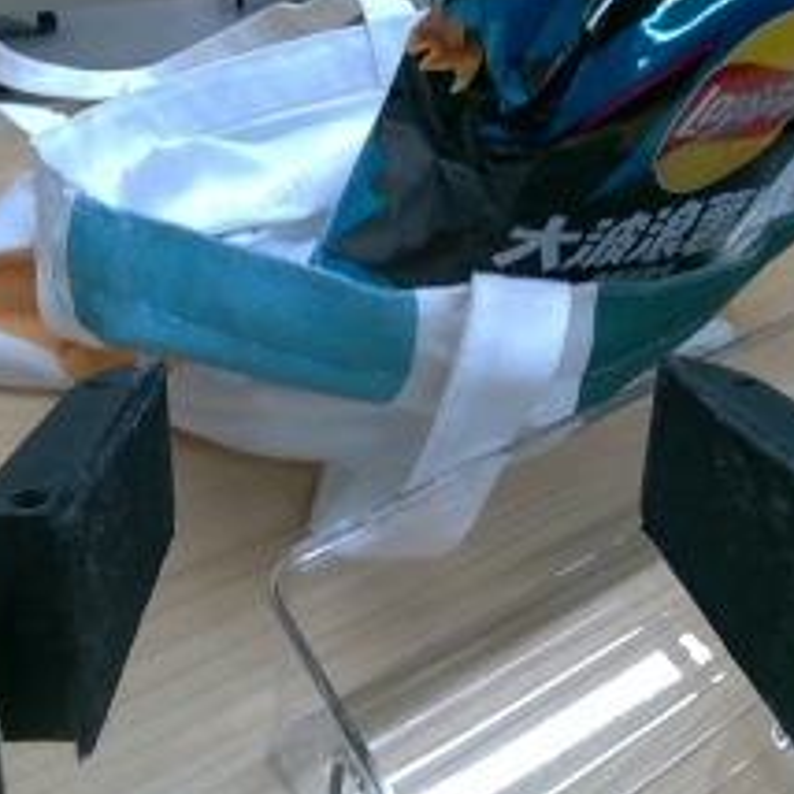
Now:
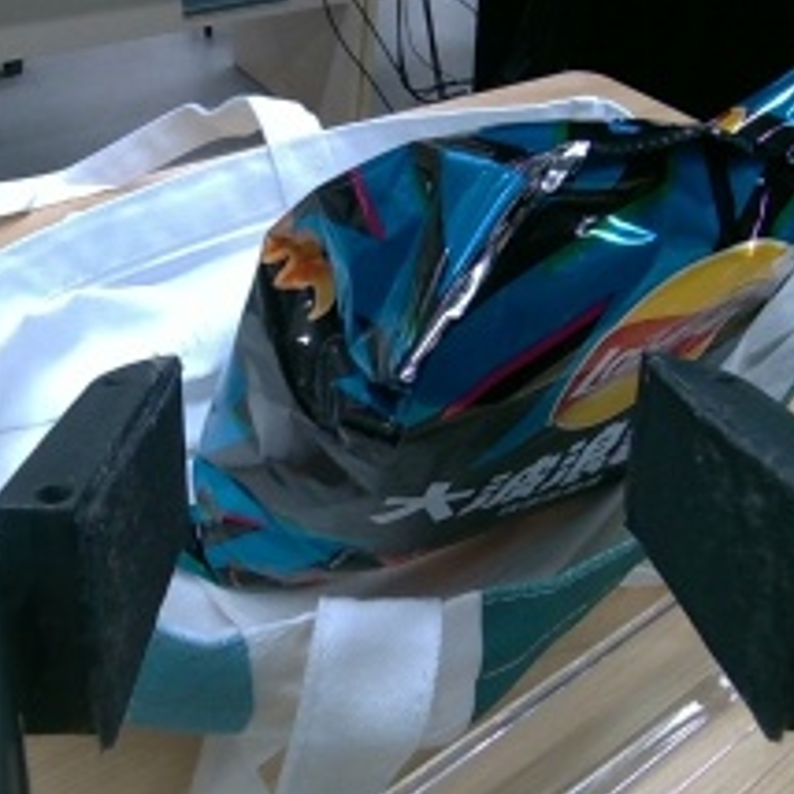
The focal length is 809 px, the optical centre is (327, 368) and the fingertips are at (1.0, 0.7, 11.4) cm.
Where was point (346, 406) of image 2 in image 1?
[488, 144]
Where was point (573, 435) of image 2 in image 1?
[663, 197]
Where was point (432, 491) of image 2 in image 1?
[550, 226]
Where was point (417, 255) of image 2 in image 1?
out of view
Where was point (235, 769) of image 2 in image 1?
[356, 489]
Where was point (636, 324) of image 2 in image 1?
[735, 66]
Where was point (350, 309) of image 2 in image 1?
[502, 55]
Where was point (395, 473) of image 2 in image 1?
[526, 197]
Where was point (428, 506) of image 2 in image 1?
[543, 246]
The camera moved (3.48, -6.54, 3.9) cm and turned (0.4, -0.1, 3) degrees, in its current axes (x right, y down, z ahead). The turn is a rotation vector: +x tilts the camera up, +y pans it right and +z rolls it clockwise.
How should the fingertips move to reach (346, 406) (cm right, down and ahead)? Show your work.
In image 1: (488, 144)
Lens distortion: small
Corrected for the turn = (488, 144) rotated by (-0.4, 0.1, -3) degrees = (477, 142)
Parallax in y = 142 - 406 = -264 px
Pixels from centre = 142 - 368 = -226 px
Depth = (focal length × move down - pixels from centre × move ahead) / parallax = (809 × (-6.54) - (-226) × 3.9) / (-264) = (-5290.86 - (-881.4)) / (-264) = -4409.46 / (-264) = 16.7 cm
Right of the camera = (x - centre x) × depth / focal length = (346 - 327) × 16.7 / 809 = 0.4 cm
Down from the camera = (y - centre y) × depth / focal length = (406 - 368) × 16.7 / 809 = 0.8 cm
From the fingertips = (right, down, depth) - fingertips = (0.4, 0.8, 16.7) - (1.0, 0.7, 11.4) = (-0.6, 0.1, 5.3) cm
Between the fingers? no
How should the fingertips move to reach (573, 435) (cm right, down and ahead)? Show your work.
In image 1: (663, 197)
Lens distortion: small
Corrected for the turn = (663, 197) rotated by (-0.4, 0.1, -3) degrees = (655, 185)
Parallax in y = 185 - 435 = -250 px
Pixels from centre = 185 - 368 = -183 px
Depth = (focal length × move down - pixels from centre × move ahead) / parallax = (809 × (-6.54) - (-183) × 3.9) / (-250) = (-5290.86 - (-713.7)) / (-250) = -4577.16 / (-250) = 18.3 cm
Right of the camera = (x - centre x) × depth / focal length = (573 - 327) × 18.3 / 809 = 5.6 cm
Down from the camera = (y - centre y) × depth / focal length = (435 - 368) × 18.3 / 809 = 1.5 cm
From the fingertips = (right, down, depth) - fingertips = (5.6, 1.5, 18.3) - (1.0, 0.7, 11.4) = (4.6, 0.8, 6.9) cm
Between the fingers? no
